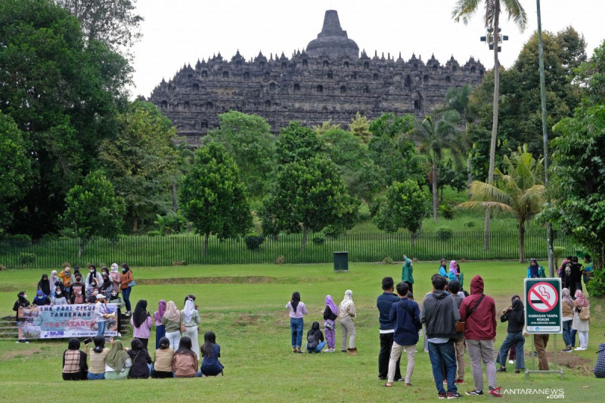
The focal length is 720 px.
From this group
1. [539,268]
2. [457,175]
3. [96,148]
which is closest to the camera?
[539,268]

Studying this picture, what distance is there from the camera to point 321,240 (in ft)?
118

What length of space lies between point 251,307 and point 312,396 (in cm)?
1132

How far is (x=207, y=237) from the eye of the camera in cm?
3638

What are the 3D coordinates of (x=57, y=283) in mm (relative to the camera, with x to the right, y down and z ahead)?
(-6417, 2148, 18781)

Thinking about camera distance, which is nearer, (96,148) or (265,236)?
(265,236)

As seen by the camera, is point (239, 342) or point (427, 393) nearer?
point (427, 393)

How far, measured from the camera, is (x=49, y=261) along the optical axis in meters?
34.1

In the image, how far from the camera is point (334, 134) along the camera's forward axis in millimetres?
59781

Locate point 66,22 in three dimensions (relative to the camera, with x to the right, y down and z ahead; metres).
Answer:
(-12.99, -9.85, 39.50)

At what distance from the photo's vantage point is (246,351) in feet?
52.2

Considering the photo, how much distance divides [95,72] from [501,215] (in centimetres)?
2610

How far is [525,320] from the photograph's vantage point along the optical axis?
1176cm

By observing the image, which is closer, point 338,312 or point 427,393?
point 427,393

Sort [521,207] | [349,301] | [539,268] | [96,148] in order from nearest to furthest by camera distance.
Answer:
[349,301] < [539,268] < [521,207] < [96,148]

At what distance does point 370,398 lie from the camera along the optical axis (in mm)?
9977

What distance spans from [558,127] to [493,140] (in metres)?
15.9

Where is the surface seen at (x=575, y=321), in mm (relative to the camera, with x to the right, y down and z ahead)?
(5738, 2532, 15086)

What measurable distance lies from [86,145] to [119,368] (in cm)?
3184

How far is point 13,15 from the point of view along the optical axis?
126 feet

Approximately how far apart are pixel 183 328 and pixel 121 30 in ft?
122

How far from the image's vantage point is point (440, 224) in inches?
1885

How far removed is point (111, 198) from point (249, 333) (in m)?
21.0
